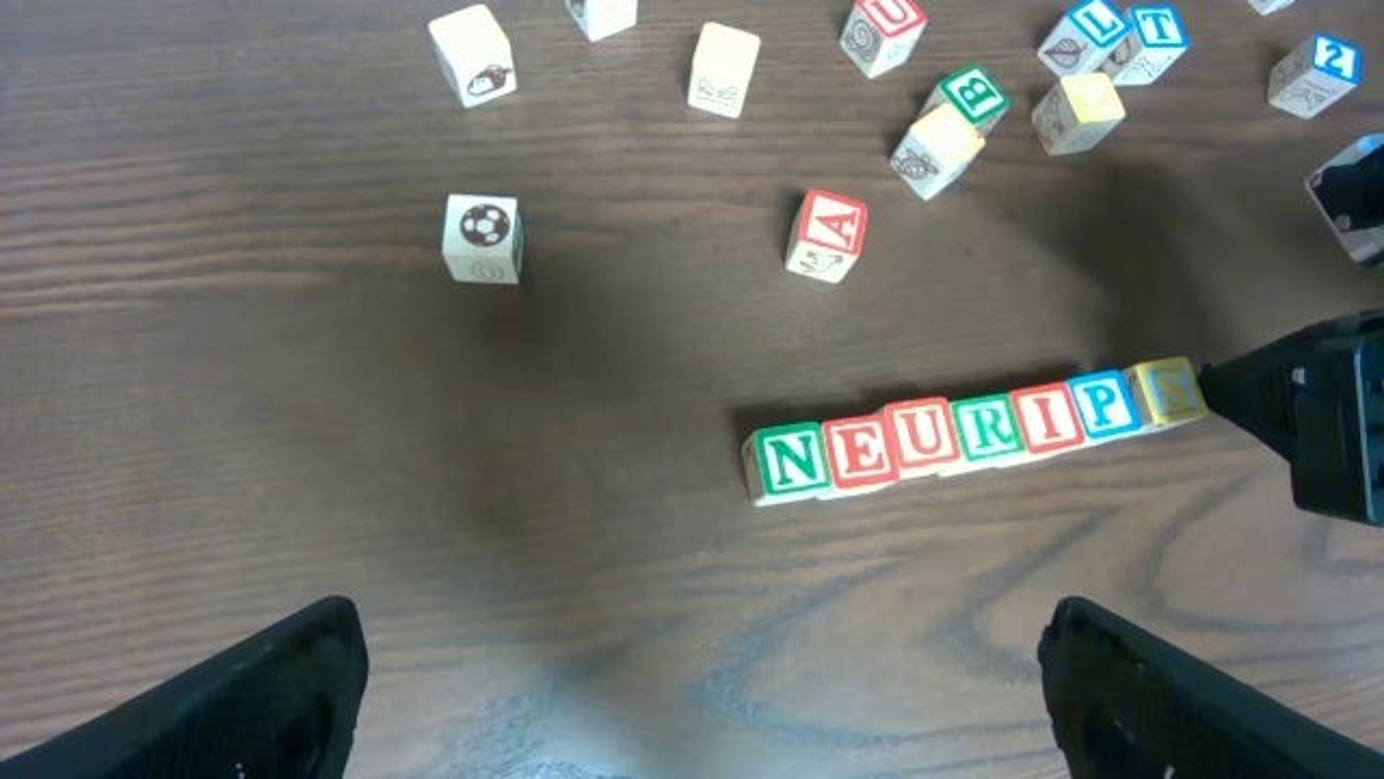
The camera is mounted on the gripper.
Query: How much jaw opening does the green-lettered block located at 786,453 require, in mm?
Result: ~33 millimetres
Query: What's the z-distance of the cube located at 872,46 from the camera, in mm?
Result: ~380 millimetres
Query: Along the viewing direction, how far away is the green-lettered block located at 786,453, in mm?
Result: ~297 millimetres
